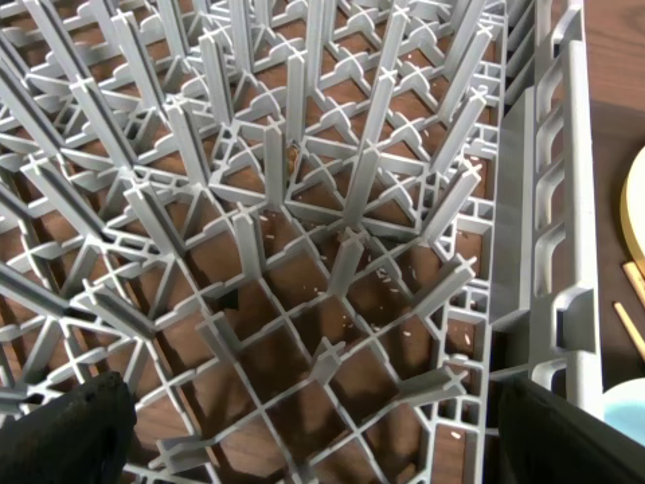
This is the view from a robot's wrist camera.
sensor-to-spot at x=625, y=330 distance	29 cm
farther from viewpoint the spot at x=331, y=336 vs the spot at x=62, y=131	the spot at x=62, y=131
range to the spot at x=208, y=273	29 cm
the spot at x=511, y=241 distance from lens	27 cm
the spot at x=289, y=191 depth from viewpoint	31 cm
